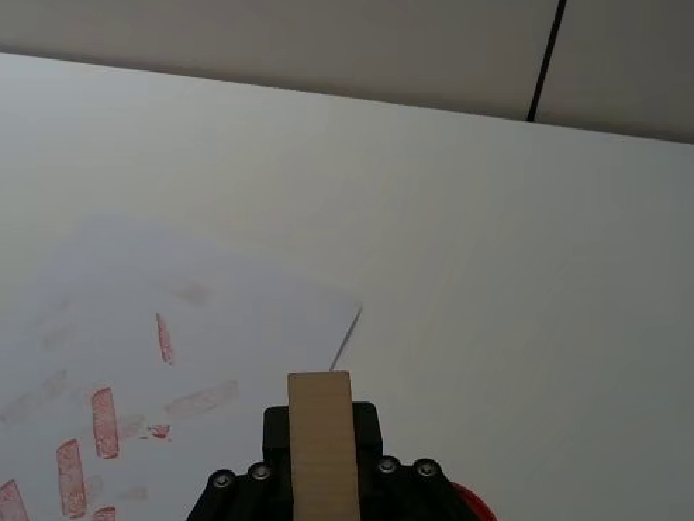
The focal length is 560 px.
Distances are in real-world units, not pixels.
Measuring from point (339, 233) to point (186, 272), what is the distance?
10.0 cm

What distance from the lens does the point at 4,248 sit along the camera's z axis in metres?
0.362

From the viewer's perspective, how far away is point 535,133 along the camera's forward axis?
0.386 metres

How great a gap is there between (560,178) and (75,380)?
12.60 inches

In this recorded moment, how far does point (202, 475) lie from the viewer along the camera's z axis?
273 millimetres

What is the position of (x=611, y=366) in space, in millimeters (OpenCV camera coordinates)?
(135, 55, 294)

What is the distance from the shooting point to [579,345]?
11.86 inches

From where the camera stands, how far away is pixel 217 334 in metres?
0.317

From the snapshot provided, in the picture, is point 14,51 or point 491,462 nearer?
point 491,462

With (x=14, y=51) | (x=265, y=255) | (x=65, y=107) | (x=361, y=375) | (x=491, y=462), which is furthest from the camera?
(x=14, y=51)

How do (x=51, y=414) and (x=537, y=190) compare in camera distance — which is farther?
(x=537, y=190)

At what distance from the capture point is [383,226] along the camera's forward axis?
35.2 cm

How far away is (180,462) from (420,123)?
10.77 inches

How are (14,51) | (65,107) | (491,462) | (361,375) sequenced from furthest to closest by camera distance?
(14,51) → (65,107) → (361,375) → (491,462)

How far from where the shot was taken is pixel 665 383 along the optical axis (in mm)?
288

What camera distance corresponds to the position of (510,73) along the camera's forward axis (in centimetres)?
37.5

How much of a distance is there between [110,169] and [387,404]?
26.6 centimetres

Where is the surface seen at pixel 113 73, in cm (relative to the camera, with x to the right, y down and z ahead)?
(-20.3, -16.2, 46.9)

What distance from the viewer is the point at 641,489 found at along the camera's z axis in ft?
0.861

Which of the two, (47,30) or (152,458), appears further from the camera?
(47,30)

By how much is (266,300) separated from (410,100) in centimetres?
19.1

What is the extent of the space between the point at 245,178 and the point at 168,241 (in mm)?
70

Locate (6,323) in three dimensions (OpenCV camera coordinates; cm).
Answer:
(-21.4, 3.9, 32.9)
